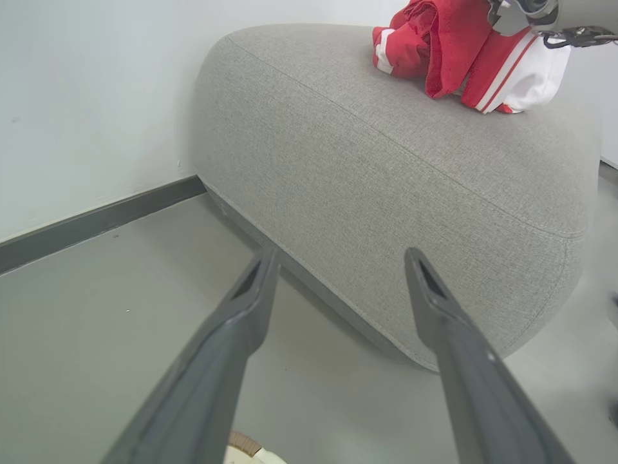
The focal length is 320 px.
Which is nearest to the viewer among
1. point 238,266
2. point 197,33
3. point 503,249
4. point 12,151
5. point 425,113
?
point 503,249

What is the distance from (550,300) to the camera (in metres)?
0.29

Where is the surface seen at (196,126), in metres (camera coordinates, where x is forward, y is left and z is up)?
(0.497, 0.169, 0.159)

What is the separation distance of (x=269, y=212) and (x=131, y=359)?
0.28m

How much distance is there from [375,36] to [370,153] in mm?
170

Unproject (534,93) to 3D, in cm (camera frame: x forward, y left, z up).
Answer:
(36.9, -28.4, 17.6)

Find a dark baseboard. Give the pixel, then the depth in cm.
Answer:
(54, 238), 51.9 cm

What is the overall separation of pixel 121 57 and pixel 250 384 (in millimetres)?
479

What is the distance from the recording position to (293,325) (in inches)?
20.52

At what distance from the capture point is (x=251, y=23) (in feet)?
1.77

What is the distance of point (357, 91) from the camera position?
363 mm

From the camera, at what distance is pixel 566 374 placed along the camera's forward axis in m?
0.55

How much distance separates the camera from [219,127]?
0.46 metres

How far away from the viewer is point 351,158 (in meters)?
0.35

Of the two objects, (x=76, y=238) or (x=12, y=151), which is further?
(x=76, y=238)

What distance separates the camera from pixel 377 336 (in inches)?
16.66

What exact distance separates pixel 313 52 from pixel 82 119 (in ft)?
1.07

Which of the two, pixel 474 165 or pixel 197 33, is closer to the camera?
pixel 474 165

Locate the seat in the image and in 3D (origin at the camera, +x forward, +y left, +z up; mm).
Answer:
(376, 168), at (336, -75, 68)
